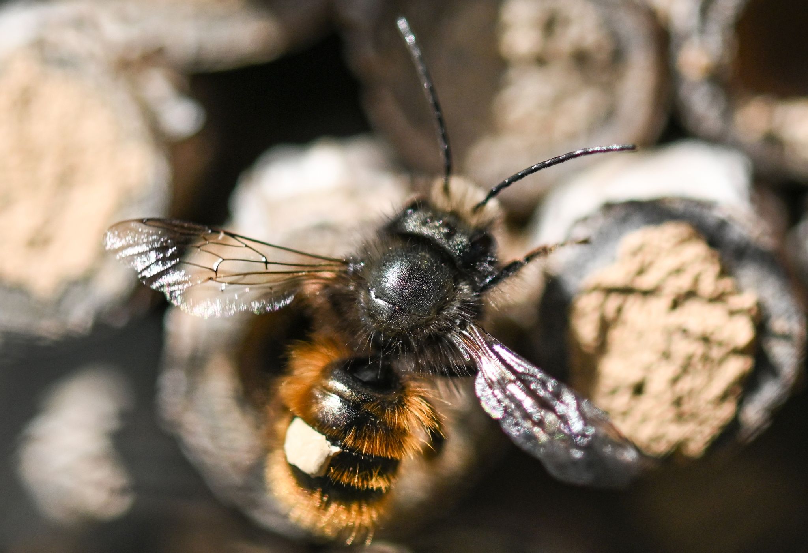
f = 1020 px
Let's figure out how wide the bee at (380, 345) is. Roughly is fine.
2 centimeters
What distance is the bee at (380, 345) from the camera at?
A: 7 centimeters
B: 31 centimeters
C: 15 centimeters
D: 3 centimeters
D
